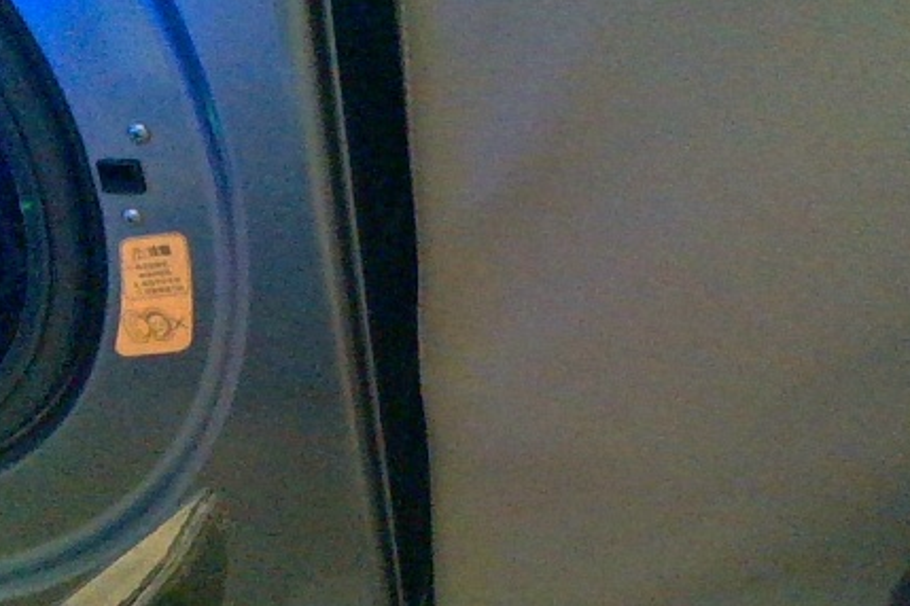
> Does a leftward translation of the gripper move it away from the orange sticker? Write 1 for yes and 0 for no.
0
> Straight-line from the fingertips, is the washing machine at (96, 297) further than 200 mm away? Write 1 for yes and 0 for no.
1
